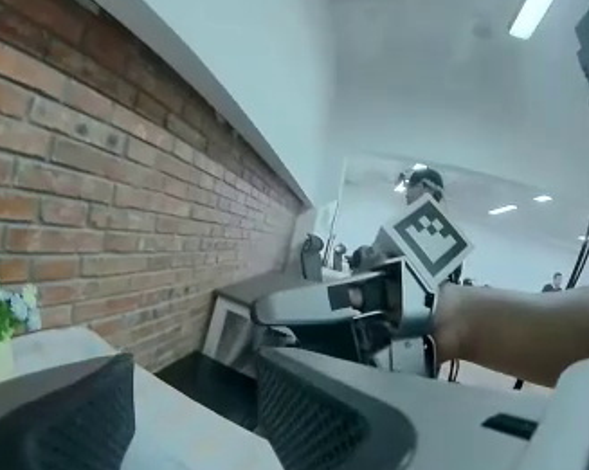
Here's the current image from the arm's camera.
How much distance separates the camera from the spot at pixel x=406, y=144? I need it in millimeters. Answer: 2807 millimeters
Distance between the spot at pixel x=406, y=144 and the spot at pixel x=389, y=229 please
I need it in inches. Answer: 115.3 inches
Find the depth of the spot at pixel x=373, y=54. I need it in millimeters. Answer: 2707 millimeters
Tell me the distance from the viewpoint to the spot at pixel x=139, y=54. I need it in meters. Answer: 0.482 meters
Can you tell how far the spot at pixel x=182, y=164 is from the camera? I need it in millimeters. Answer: 762 millimeters
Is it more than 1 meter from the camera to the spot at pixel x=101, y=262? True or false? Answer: false
